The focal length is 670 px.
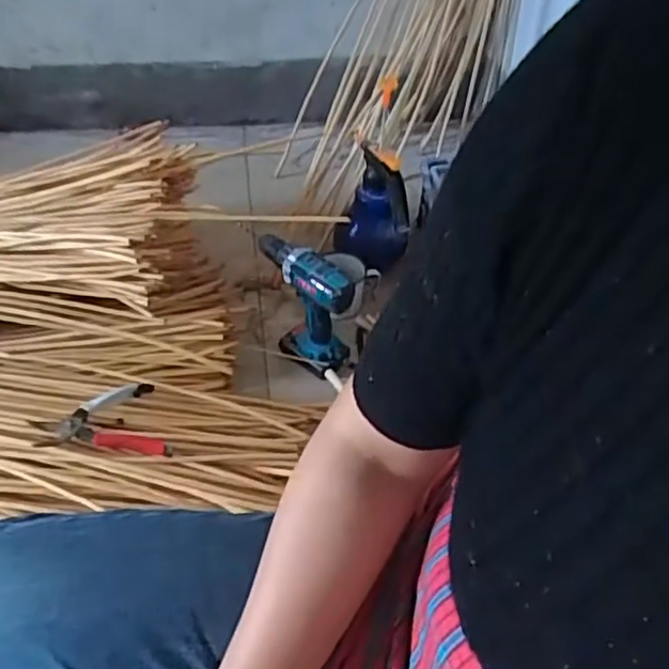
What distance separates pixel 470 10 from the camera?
149.3 cm

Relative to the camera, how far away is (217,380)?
3.492 feet

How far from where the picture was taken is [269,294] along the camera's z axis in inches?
48.80

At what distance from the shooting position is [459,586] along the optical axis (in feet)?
0.918

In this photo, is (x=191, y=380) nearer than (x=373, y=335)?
No

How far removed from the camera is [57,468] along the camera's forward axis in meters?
0.856

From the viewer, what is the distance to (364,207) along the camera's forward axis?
120.9cm

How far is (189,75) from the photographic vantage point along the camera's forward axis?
4.946ft

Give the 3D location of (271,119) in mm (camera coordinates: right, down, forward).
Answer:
(-157, -541, 1656)

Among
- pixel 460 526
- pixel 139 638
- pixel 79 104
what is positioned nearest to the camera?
pixel 460 526

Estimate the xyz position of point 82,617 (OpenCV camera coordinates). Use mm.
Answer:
(-172, 192, 460)

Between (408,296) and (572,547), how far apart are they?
14.4cm

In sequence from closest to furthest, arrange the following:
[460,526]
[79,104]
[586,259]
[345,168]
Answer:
[586,259] < [460,526] < [345,168] < [79,104]

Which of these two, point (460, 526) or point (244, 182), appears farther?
point (244, 182)

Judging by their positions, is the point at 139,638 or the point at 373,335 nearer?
the point at 373,335

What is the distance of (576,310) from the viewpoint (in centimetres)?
23.8

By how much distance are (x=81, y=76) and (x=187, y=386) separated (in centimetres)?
85.6

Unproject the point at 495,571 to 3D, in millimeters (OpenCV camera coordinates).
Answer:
(61, 90, 264)

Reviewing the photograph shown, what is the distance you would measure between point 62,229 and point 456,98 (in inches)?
41.54

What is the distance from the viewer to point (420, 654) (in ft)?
1.338

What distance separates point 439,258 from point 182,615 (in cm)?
32.3

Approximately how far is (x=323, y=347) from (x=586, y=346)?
2.873 ft
